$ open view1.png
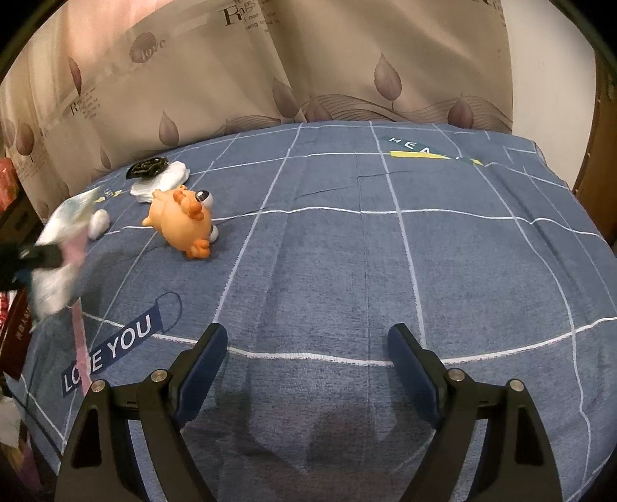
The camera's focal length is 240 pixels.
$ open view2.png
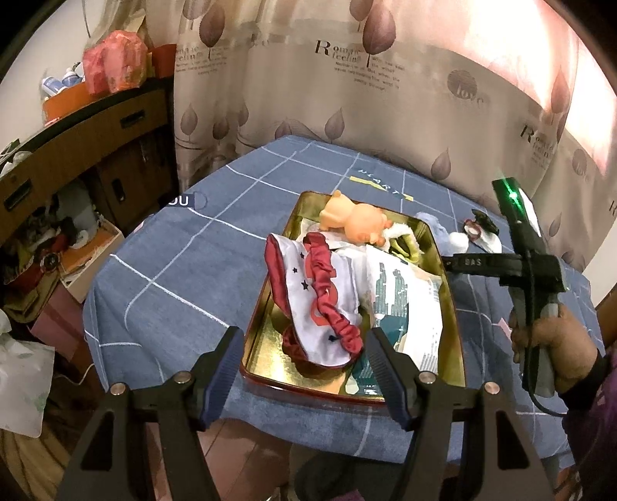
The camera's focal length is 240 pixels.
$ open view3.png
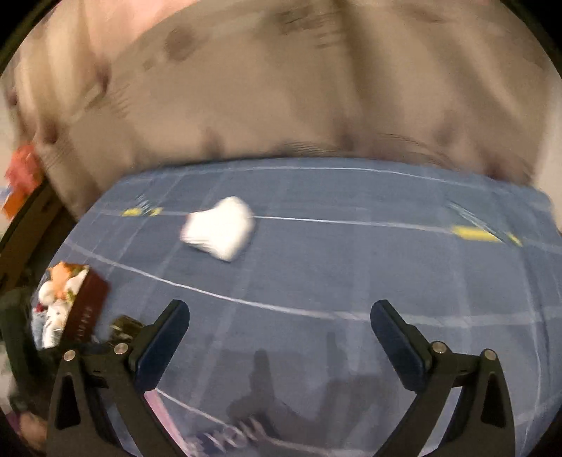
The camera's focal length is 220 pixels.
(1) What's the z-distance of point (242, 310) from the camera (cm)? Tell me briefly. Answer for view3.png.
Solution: Point (242, 310) sits about 20.7 centimetres away.
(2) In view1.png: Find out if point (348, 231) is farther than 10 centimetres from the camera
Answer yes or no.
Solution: yes
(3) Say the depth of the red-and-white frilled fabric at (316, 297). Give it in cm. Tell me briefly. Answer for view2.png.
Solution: I'd estimate 18.7 centimetres.
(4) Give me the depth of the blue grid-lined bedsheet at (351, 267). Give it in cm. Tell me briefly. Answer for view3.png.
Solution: 21.7 centimetres.
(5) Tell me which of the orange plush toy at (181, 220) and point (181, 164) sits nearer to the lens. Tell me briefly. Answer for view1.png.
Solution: the orange plush toy at (181, 220)
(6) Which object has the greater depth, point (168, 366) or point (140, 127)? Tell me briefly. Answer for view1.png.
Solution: Point (140, 127) is further away.
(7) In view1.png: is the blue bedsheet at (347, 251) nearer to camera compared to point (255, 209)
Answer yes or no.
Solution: yes
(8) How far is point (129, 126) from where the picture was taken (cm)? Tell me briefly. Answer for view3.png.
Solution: Depth: 39.1 centimetres.
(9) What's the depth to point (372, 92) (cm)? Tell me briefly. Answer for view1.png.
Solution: About 33.5 centimetres.
